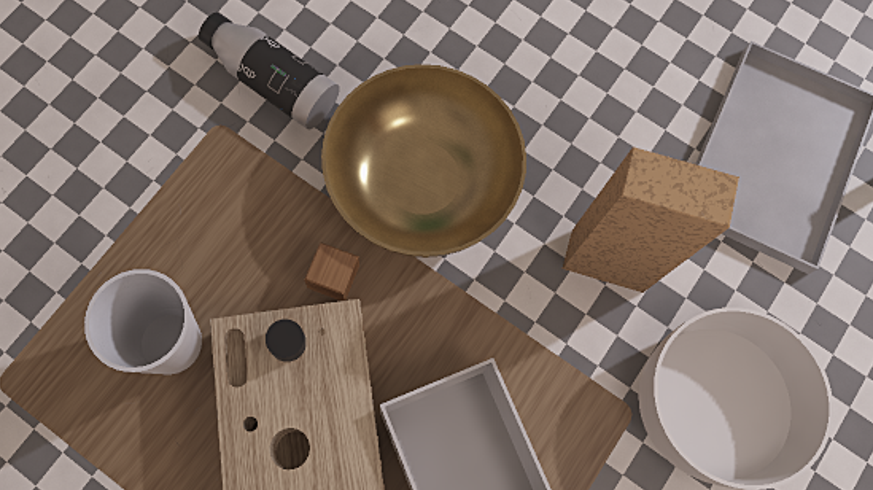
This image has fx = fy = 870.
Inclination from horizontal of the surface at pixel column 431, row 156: 0 deg
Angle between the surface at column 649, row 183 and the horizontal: 0 deg
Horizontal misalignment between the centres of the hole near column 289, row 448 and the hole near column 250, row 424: 0.034 m
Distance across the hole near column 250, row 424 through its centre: 0.011 m
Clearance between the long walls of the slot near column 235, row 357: 0.015 m
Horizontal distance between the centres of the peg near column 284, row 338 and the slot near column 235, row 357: 0.039 m
